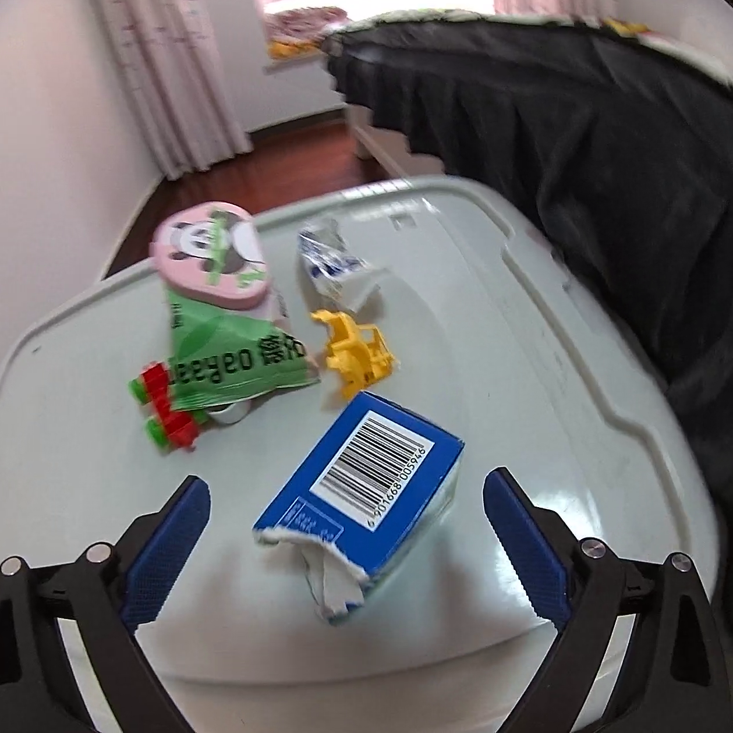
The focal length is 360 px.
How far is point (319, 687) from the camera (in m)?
0.118
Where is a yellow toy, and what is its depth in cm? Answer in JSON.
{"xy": [361, 361], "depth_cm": 19.3}
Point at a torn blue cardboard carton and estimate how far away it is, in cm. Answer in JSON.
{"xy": [380, 474], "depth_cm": 12.0}
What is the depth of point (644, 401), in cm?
15.5
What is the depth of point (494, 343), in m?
0.208
